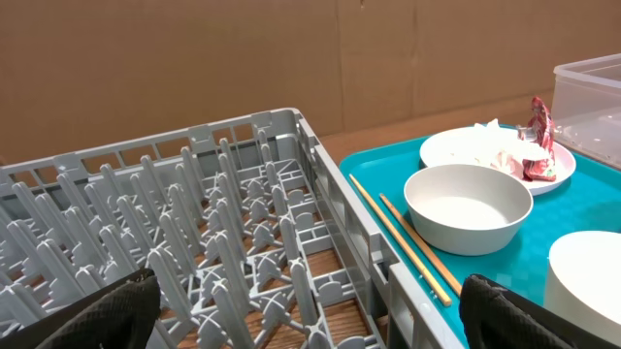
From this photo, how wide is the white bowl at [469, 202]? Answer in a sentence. From the image, the width of the white bowl at [469, 202] is estimated at 11.1 cm.
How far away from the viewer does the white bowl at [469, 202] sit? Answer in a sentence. The white bowl at [469, 202] has a depth from the camera of 36.6 cm.
